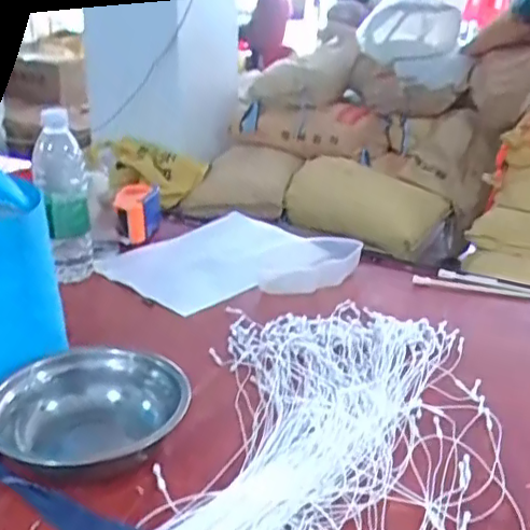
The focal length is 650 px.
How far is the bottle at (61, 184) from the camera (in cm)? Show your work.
Opposite edges: (48, 107), (80, 282)
True span: about 22.4 cm
Span in pixels = sqrt((80 - 48)^2 + (282 - 107)^2) = 178 px
Distance = focal length * true span / span in pixels = 650 * 22.4 / 178 = 81.8 cm
